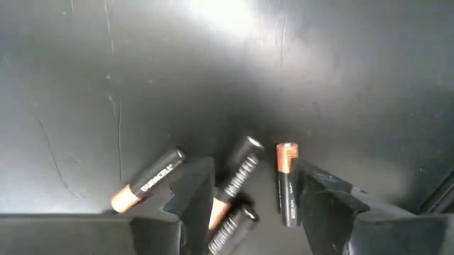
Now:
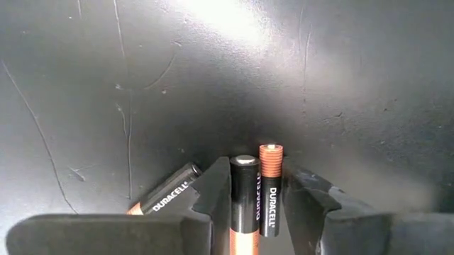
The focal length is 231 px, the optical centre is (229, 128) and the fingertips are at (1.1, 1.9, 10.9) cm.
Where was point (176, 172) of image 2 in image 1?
[162, 156]
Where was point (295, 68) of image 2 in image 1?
[272, 60]
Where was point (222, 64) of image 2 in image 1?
[205, 55]
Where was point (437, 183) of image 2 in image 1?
[410, 168]
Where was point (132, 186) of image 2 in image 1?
[122, 168]
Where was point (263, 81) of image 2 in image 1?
[243, 72]
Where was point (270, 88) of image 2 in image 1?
[250, 78]
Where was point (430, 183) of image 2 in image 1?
[405, 168]
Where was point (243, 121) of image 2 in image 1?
[227, 108]
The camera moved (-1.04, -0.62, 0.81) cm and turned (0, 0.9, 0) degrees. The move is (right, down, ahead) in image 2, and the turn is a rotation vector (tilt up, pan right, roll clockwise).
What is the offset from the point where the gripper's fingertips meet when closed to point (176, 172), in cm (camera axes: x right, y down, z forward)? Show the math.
Match in image 1: (162, 156)
Lens distortion: small
With the camera's turn undone = (162, 156) rotated by (0, -0.9, 0) degrees = (158, 156)
Parallax in x = 158 - 176 = -18 px
Pixels from centre = 158 - 229 = -71 px
Depth = (focal length * move right - pixels from centre * move ahead) / parallax = (231 * (-1.04) - (-71) * 0.81) / (-18) = (-240.24 - (-57.51)) / (-18) = -182.73 / (-18) = 10.2 cm
Right of the camera = (x - centre x) * depth / focal length = (176 - 229) * 10.2 / 231 = -2.3 cm
Down from the camera = (y - centre y) * depth / focal length = (172 - 128) * 10.2 / 231 = 1.9 cm
Offset = (right, down, depth) - fingertips = (-2.3, 1.9, 10.2) - (1.1, 1.9, 10.9) = (-3.4, 0.0, -0.7) cm
Between the fingers? maybe
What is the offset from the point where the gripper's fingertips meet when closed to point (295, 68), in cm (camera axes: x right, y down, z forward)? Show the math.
Match in image 1: (272, 60)
Lens distortion: small
With the camera's turn undone = (272, 60) rotated by (0, -0.9, 0) degrees = (268, 60)
Parallax in x = 268 - 295 = -27 px
Pixels from centre = 268 - 229 = 39 px
Depth = (focal length * move right - pixels from centre * move ahead) / parallax = (231 * (-1.04) - 39 * 0.81) / (-27) = (-240.24 - 31.59) / (-27) = -271.83 / (-27) = 10.1 cm
Right of the camera = (x - centre x) * depth / focal length = (295 - 229) * 10.1 / 231 = 2.9 cm
Down from the camera = (y - centre y) * depth / focal length = (68 - 128) * 10.1 / 231 = -2.6 cm
Offset = (right, down, depth) - fingertips = (2.9, -2.6, 10.1) - (1.1, 1.9, 10.9) = (1.8, -4.5, -0.8) cm
Between the fingers? no
